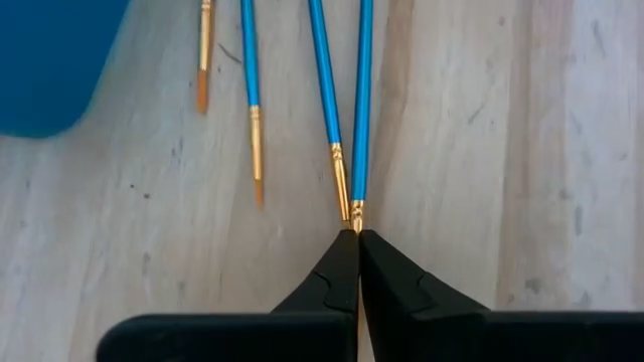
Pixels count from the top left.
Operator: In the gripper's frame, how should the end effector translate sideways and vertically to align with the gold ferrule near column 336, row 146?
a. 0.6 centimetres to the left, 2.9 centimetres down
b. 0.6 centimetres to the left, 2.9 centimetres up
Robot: b. 0.6 centimetres to the left, 2.9 centimetres up
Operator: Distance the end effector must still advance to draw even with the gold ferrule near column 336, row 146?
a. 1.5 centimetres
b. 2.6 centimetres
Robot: a. 1.5 centimetres
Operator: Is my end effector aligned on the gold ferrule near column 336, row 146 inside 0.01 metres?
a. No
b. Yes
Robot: a. No
